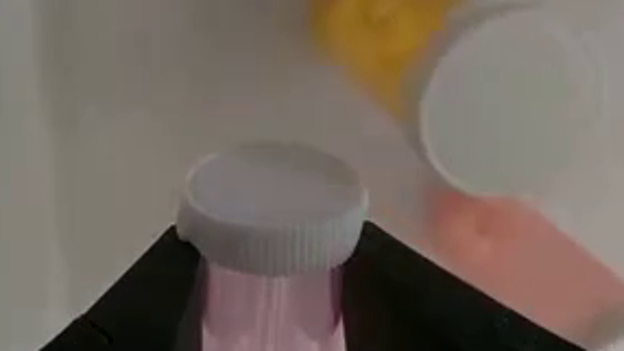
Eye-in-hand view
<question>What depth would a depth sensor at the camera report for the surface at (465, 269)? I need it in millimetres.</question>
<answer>Somewhere near 161 millimeters.</answer>
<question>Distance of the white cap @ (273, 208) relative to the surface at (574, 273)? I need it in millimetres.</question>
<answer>It's about 69 millimeters.</answer>
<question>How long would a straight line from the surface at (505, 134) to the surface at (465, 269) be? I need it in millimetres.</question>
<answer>Best guess: 65 millimeters.</answer>
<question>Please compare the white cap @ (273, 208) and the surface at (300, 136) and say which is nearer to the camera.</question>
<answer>The white cap @ (273, 208) is nearer the lens.</answer>
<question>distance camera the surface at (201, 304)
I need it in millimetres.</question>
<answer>That's 91 millimeters.</answer>
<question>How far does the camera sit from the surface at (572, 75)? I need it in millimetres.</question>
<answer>The depth is 101 millimeters.</answer>
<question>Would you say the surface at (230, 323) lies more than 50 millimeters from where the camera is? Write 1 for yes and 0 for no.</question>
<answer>1</answer>
